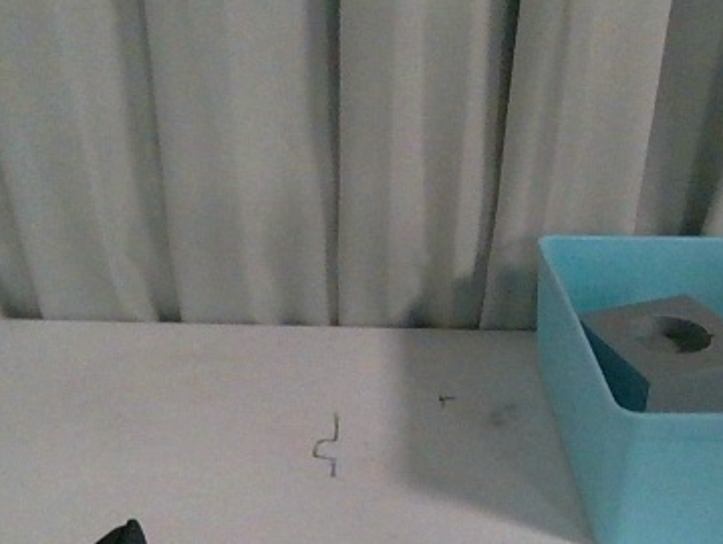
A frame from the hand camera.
From the camera's viewpoint, the closer of pixel <256, 516> and pixel <293, 95> is pixel <256, 516>.
The z-distance from the camera to pixel <349, 488> is 0.502 metres.
Along the camera's viewing axis, pixel <532, 156> is 0.595 metres out.
The estimated depth of pixel <146, 220> from the camera is 0.654 metres.
In camera coordinates, pixel <341, 504> has a depth of 0.488 metres.
